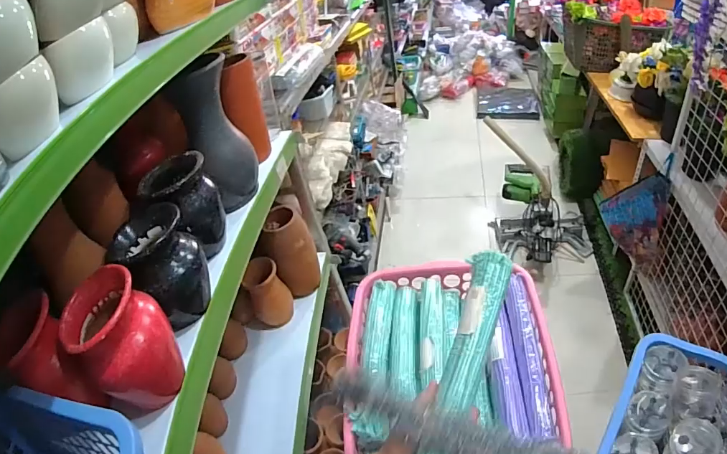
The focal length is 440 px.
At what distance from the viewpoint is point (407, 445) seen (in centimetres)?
44.3

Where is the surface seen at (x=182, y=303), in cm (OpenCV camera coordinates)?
(-25.7, 9.8, 57.0)

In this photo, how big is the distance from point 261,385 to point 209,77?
68.9 cm

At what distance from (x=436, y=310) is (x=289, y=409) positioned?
442 millimetres

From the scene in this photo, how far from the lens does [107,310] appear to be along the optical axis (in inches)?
19.70

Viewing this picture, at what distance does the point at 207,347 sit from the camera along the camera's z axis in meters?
0.59

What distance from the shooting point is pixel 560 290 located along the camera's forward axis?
1.77 metres

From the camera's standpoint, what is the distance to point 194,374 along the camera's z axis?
553 millimetres

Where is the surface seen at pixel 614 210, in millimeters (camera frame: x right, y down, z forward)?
(828, -64, 1293)

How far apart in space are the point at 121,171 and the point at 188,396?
0.36m

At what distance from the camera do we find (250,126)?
847mm

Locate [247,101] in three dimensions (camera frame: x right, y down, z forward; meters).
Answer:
(-0.243, -0.246, 0.839)

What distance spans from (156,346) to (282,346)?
2.030ft

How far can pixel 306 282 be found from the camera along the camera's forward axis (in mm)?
1130

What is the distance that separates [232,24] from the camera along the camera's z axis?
27.15 inches

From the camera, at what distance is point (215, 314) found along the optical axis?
0.63 m
